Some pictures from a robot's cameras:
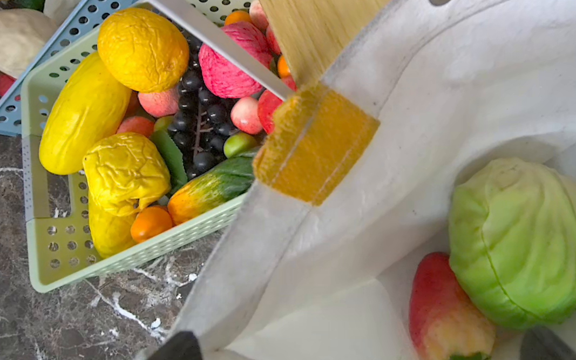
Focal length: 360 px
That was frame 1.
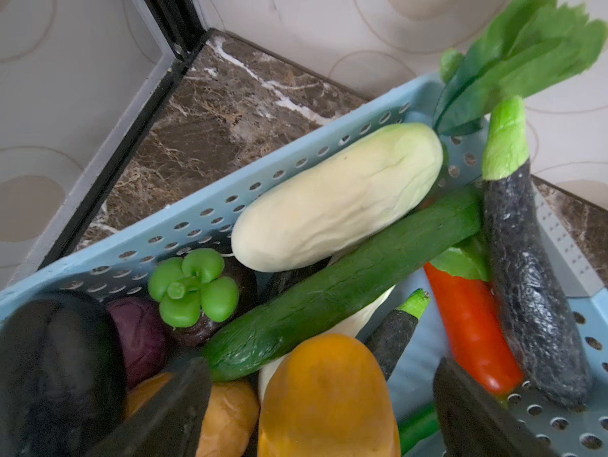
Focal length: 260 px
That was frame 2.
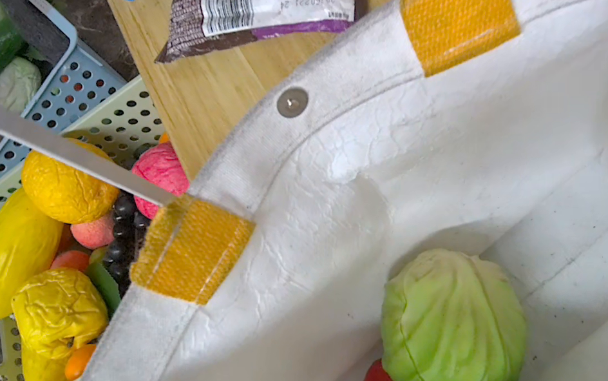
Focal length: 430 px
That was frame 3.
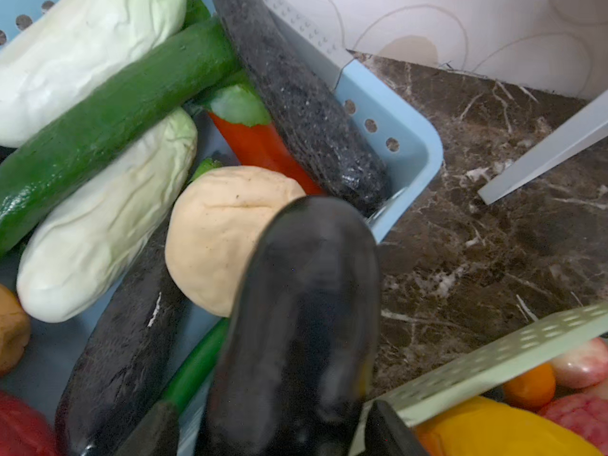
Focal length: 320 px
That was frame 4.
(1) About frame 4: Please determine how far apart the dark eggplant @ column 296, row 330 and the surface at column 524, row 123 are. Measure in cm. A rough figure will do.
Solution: 30cm.
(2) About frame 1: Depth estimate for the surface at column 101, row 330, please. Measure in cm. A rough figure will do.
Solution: 45cm.
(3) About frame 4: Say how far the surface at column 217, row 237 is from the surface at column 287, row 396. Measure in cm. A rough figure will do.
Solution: 8cm.
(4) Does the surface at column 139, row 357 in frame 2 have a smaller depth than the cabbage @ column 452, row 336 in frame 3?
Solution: Yes.
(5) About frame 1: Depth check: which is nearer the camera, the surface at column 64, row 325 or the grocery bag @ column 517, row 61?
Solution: The grocery bag @ column 517, row 61.
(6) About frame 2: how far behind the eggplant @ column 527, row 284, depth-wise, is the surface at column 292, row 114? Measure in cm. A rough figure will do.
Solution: 11cm.
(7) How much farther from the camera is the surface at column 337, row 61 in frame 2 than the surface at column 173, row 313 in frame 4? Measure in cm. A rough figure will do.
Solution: 7cm.
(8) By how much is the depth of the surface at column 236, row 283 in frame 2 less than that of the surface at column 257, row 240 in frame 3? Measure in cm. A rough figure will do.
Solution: 4cm.
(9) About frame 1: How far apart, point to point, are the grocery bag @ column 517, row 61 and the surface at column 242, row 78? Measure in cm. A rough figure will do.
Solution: 24cm.
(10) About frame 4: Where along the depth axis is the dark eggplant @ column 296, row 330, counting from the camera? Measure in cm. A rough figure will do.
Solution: 7cm.
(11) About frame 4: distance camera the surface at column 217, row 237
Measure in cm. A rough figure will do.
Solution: 13cm.
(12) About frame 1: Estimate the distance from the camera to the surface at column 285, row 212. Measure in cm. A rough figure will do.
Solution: 13cm.
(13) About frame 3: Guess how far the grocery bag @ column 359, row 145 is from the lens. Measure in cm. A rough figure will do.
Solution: 20cm.
